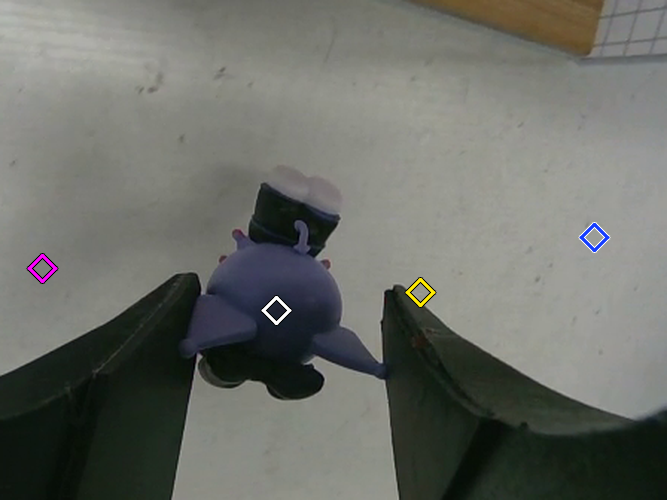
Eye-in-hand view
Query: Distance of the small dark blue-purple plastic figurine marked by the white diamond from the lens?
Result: about 0.139 m
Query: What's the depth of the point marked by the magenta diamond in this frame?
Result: about 0.208 m
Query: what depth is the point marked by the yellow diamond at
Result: about 0.277 m
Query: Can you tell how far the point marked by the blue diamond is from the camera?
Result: about 0.313 m
